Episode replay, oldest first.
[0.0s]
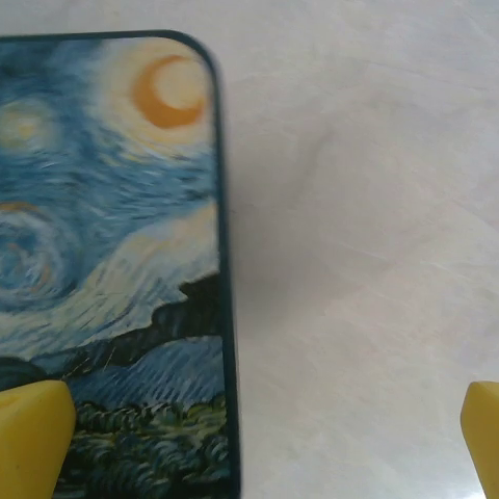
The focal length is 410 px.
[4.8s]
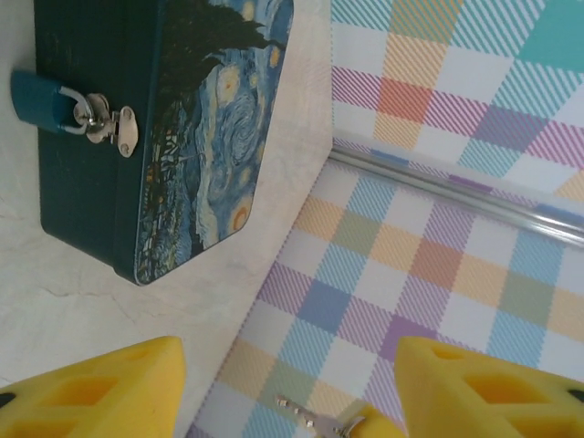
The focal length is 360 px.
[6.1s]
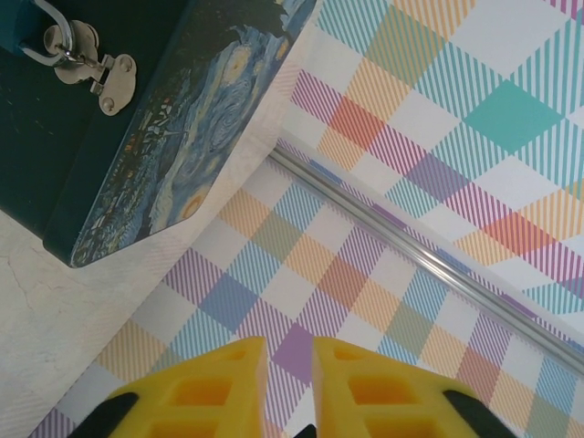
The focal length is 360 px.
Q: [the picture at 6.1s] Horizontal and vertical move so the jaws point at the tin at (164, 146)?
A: 5.6 cm to the left, 3.1 cm up
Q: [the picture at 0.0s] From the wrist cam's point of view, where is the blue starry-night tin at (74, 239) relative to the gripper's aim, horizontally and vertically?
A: 4.4 cm to the left, 3.4 cm up
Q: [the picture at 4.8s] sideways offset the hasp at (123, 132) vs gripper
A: 7.4 cm to the left
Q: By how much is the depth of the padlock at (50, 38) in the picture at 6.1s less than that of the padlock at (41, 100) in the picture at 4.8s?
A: 3.9 cm
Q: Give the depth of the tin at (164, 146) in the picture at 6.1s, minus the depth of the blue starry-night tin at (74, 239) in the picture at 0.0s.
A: 7.1 cm
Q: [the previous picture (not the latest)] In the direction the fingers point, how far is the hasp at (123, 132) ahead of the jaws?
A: 9.4 cm
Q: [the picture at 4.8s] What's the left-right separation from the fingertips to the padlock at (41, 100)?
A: 11.5 cm to the left
